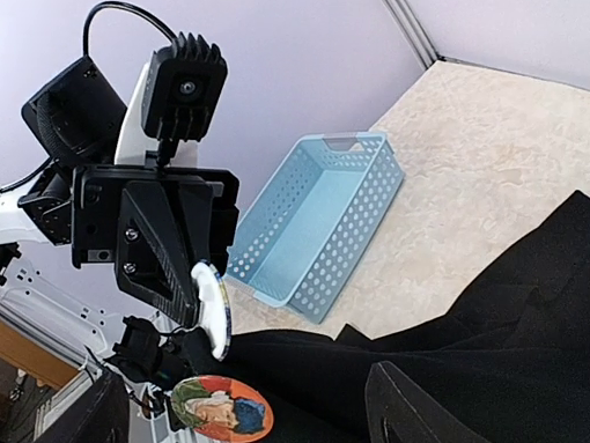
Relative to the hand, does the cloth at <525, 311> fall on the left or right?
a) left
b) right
b)
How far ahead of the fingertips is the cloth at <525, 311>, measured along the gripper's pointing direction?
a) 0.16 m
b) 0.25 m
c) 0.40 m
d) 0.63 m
a)
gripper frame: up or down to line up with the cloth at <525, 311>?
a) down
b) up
a)
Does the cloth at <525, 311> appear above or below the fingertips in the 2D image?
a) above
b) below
a)
